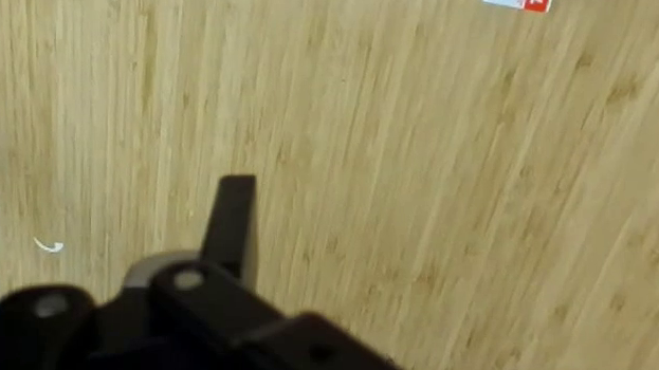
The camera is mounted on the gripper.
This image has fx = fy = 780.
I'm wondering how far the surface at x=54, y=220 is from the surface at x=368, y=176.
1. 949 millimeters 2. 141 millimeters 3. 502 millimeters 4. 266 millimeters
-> 4. 266 millimeters
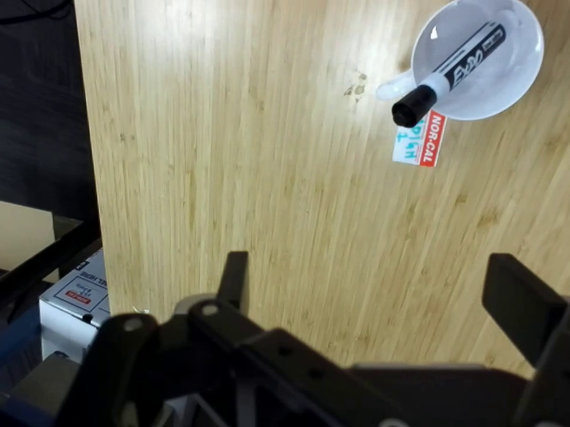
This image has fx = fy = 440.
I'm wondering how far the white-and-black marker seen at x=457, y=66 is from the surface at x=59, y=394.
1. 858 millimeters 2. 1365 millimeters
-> 1. 858 millimeters
